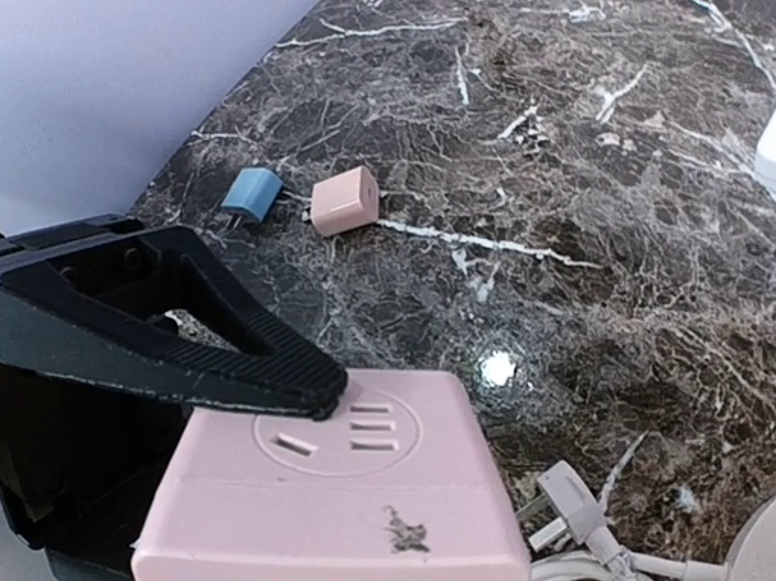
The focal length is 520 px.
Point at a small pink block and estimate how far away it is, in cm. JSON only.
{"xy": [346, 198], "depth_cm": 35.2}
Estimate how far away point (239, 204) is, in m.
0.43
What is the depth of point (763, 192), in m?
0.21
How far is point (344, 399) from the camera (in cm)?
10.1
